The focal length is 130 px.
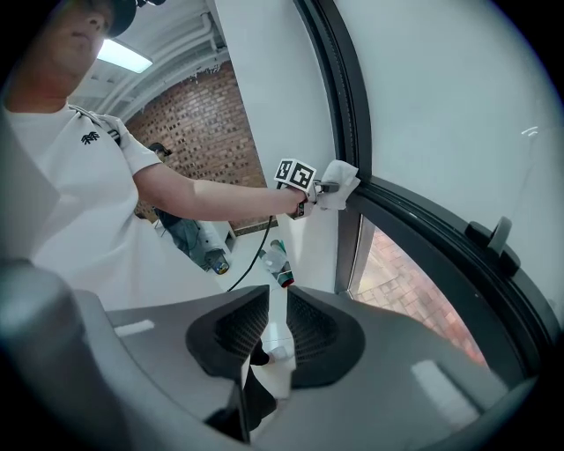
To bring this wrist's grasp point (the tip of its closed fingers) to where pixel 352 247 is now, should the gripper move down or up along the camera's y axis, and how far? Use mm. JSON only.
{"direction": "down", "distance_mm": 61}

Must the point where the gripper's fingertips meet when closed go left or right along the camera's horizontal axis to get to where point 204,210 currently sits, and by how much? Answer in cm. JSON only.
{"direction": "left", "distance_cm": 15.4}

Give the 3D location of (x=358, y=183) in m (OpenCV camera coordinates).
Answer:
(0.229, -0.116, 0.351)

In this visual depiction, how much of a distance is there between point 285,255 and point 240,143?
126.9 cm

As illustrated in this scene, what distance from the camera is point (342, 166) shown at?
0.350m

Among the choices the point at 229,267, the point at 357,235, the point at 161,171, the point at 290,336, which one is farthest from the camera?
the point at 229,267

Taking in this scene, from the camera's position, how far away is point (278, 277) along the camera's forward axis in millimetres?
1052

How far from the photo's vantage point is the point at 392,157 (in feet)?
0.810

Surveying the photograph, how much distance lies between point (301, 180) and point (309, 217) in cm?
23.3

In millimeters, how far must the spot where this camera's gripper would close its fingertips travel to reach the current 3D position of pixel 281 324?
955

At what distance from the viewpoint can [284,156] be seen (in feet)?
1.334

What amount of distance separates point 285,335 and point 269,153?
1.028 metres

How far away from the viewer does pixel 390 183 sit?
0.905 ft

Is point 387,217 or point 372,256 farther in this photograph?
point 372,256

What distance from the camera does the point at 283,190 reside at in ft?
1.077

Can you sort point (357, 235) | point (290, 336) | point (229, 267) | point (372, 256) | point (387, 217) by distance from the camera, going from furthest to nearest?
point (229, 267)
point (372, 256)
point (290, 336)
point (357, 235)
point (387, 217)

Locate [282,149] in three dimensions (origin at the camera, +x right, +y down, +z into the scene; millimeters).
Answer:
(6, -236, 394)

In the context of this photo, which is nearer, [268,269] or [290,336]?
[290,336]

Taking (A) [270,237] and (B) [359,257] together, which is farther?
(A) [270,237]

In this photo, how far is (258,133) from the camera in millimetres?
371

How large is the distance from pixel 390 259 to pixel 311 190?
4.098 ft

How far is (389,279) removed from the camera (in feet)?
2.873

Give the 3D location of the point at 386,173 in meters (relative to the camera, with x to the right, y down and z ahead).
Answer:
(0.280, -0.133, 0.286)

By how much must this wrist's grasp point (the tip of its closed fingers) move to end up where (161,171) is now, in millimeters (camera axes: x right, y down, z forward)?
(-233, -158, 99)

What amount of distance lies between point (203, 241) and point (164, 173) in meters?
1.419

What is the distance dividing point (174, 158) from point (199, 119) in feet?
1.806

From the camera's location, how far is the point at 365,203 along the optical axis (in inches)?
13.29
